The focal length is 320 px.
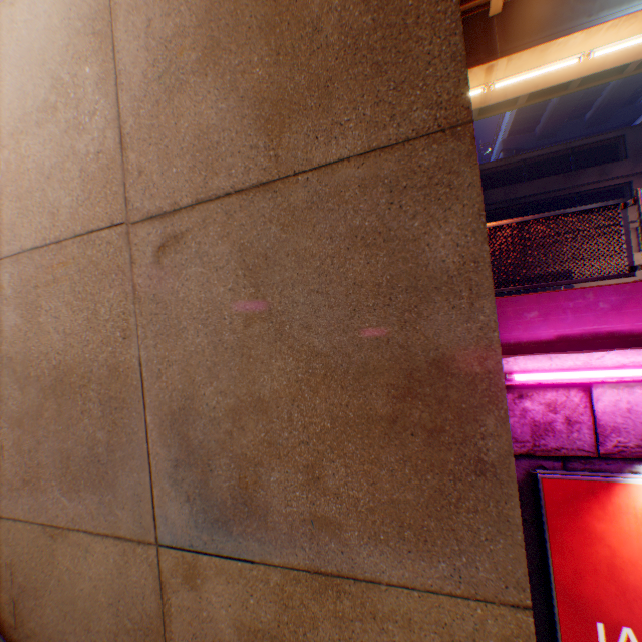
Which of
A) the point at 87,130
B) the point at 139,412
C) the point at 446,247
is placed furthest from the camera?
the point at 87,130

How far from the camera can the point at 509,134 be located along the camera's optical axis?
144ft

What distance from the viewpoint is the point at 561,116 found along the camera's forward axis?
37875 mm

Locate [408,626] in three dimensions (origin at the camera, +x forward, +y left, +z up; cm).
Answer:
(111, -30, -105)

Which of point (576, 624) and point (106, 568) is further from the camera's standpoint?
point (576, 624)

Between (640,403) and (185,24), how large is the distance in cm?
600

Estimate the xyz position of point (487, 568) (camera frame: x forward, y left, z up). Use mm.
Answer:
(1022, -529, -788)

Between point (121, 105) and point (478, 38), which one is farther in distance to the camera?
point (478, 38)

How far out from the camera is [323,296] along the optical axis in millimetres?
1205

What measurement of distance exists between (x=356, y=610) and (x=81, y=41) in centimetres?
287

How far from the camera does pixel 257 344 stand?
1.30 m

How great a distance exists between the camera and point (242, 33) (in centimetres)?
132

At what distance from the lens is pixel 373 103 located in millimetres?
1135

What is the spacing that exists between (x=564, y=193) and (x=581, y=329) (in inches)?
914

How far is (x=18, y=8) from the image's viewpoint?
5.98 feet

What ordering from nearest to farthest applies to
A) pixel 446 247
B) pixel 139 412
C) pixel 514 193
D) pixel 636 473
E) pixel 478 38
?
pixel 446 247
pixel 139 412
pixel 636 473
pixel 478 38
pixel 514 193

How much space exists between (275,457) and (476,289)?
3.19 feet

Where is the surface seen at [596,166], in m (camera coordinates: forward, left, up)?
(21.94, -18.82, 10.59)

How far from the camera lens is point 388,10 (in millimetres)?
1114

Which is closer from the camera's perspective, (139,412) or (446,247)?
(446,247)

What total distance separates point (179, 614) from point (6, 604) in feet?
4.43

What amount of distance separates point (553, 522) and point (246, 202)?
18.8ft

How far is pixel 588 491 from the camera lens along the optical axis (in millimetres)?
4293
